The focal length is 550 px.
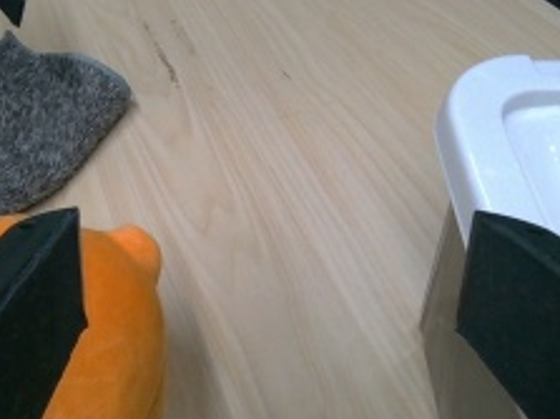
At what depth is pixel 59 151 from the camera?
1.082 feet

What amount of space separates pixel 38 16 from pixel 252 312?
13.75 inches

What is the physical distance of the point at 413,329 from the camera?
284 mm

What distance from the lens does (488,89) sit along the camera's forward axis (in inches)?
7.63

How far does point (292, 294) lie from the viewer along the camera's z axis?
29.3 centimetres

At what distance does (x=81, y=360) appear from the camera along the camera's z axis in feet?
0.56

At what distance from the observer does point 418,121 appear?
1.278 ft

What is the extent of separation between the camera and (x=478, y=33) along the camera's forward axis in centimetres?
46.6

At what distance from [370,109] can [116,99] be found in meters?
0.18

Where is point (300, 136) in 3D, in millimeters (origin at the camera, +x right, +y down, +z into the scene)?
(12, -50, 374)

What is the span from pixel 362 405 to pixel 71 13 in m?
0.41

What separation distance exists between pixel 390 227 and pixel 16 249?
10.59 inches

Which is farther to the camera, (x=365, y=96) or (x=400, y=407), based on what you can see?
(x=365, y=96)

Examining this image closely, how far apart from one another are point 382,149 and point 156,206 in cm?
15.3

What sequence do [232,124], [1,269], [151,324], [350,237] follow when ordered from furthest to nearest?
[232,124] → [350,237] → [151,324] → [1,269]

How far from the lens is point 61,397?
0.16 metres

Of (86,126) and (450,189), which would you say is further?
(86,126)

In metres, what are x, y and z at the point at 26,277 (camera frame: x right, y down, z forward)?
(-0.035, 0.009, 0.071)

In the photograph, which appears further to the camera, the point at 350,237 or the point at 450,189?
the point at 350,237

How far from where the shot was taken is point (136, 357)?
18.5 cm

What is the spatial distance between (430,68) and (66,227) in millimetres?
392

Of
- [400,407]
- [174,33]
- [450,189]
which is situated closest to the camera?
[450,189]

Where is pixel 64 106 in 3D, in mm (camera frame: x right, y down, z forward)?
(-144, -69, 348)
